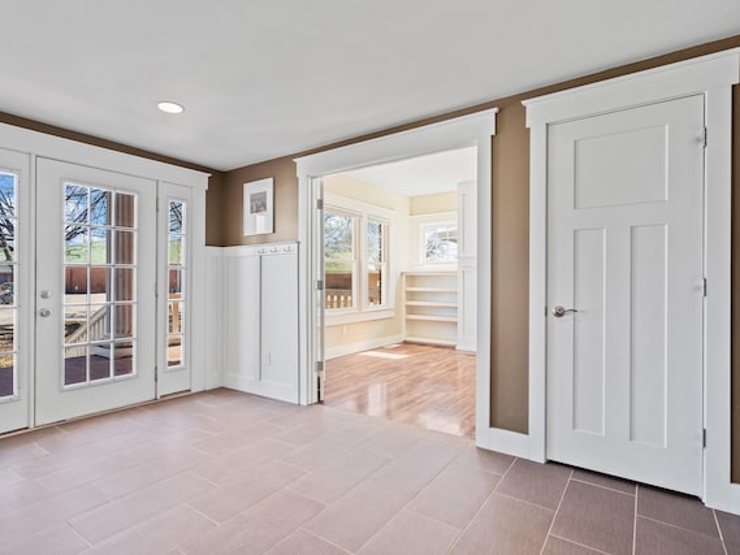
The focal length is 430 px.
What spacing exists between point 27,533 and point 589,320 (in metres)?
3.06

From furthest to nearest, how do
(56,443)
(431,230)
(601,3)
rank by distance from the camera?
(431,230), (56,443), (601,3)

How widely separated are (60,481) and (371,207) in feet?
16.7

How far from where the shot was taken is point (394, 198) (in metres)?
7.21

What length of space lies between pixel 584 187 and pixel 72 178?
3764 mm

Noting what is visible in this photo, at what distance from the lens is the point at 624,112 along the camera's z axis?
8.06 ft

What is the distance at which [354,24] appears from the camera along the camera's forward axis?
202 cm

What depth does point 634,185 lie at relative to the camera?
95.7 inches

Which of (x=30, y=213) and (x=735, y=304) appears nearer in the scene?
(x=735, y=304)

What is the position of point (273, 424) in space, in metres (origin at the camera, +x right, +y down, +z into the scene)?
(-0.76, 1.16, 3.34)

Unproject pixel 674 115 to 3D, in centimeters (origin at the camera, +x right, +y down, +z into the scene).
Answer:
(161, -86, 233)

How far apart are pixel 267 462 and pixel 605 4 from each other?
2979 millimetres

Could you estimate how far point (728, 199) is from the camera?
218 cm

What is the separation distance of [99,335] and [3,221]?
3.63ft

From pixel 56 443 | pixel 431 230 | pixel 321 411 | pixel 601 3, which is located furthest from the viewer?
pixel 431 230

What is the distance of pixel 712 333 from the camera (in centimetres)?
222

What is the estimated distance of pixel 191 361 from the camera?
4.22 m

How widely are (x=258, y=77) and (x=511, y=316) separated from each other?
7.12 ft

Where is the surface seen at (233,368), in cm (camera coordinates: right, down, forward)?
(-144, 95, 443)

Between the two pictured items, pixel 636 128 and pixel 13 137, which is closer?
pixel 636 128

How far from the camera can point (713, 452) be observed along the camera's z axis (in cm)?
222

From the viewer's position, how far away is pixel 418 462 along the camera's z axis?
2.69 m
